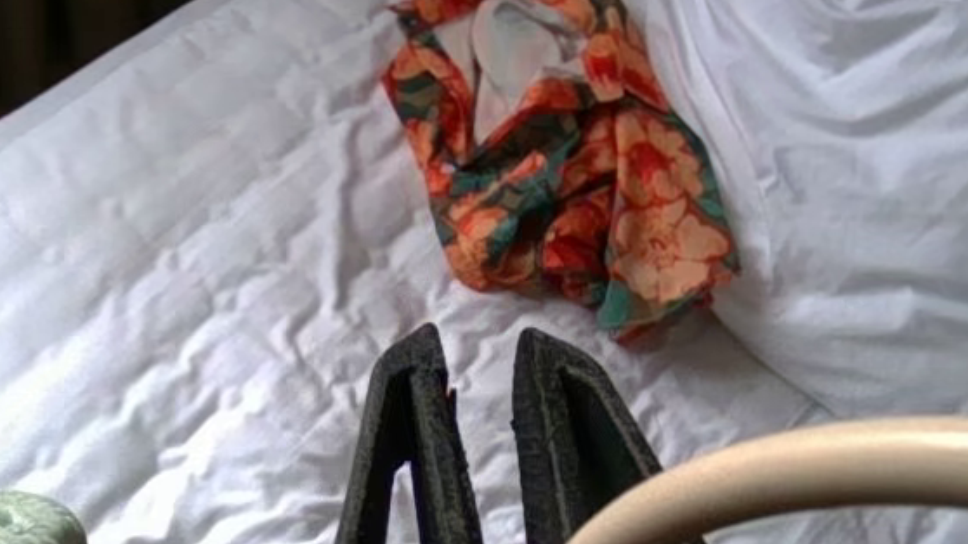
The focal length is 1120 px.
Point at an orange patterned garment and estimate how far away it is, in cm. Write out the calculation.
Location: (578, 212)
Opposite edges: (428, 197), (661, 90)
Size in pixels = √((661 − 428)² + (197 − 90)²) = 256 px
Physical size ≈ 22.5 cm
Depth = focal length × physical size / size in pixels = 1120 × 22.5 / 256 = 98.4 cm
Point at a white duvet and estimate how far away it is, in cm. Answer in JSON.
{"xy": [85, 321], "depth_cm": 87.9}
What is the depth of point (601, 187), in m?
0.926
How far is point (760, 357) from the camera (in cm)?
98.4
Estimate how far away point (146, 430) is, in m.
0.840
